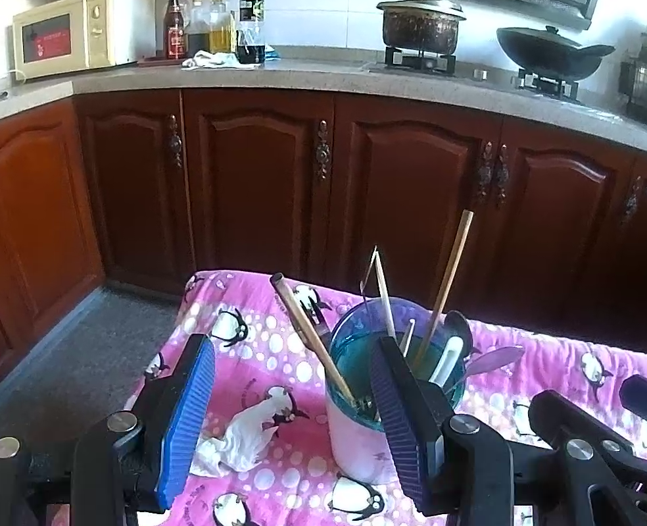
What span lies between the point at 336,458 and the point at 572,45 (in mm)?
1082

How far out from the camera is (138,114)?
0.99m

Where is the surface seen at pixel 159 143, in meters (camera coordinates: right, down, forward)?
(-0.451, -0.332, 1.022)

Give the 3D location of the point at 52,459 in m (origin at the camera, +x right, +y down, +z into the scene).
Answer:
(-0.059, 0.045, 0.068)

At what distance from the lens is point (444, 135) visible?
88.8 cm

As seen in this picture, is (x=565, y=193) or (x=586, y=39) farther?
(x=586, y=39)

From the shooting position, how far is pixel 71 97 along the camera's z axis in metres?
0.97

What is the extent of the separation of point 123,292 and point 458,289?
114.5 cm

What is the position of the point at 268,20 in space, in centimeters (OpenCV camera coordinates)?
(-18.8, -89.7, 129.8)

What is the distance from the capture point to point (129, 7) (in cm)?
109.6

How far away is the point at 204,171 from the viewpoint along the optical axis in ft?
3.44

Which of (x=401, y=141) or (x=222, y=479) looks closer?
(x=222, y=479)

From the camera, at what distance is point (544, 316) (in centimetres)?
108.1

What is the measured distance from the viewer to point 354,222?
105.0 cm

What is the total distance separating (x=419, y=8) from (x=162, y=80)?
699 millimetres

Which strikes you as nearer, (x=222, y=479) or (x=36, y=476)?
(x=36, y=476)

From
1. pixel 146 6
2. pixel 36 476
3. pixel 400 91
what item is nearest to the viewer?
pixel 36 476

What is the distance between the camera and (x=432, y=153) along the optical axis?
91.6 cm

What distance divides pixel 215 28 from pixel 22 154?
0.71 metres

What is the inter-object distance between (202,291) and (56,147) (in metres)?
0.83

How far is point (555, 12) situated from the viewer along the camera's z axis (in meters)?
1.06

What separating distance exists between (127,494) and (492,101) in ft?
3.11

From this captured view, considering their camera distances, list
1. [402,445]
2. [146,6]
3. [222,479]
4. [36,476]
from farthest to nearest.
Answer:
[146,6] → [222,479] → [402,445] → [36,476]
